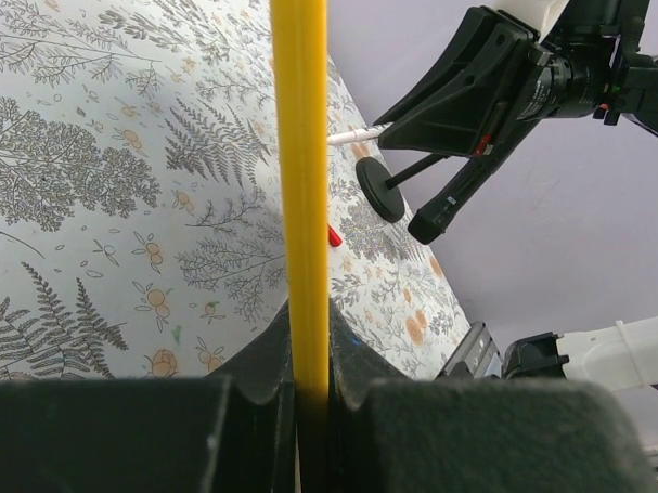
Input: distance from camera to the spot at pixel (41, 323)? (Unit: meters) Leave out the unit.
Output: 0.211
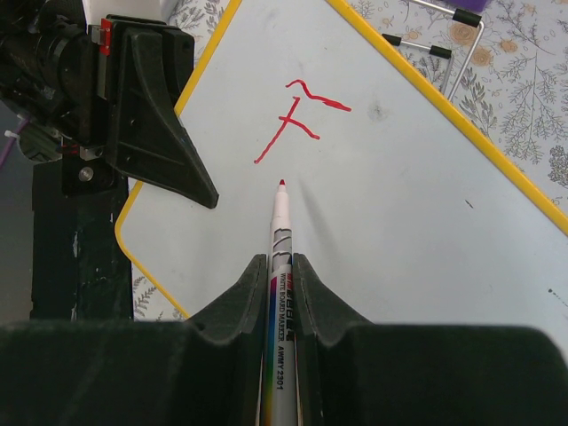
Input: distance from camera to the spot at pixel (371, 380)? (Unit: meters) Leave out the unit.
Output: 0.033
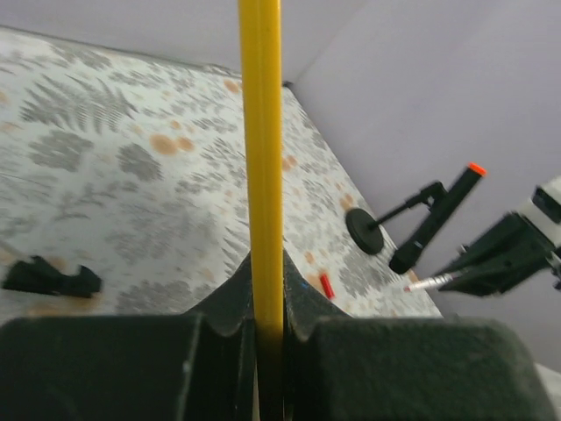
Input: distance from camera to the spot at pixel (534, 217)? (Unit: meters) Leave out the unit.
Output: 0.407
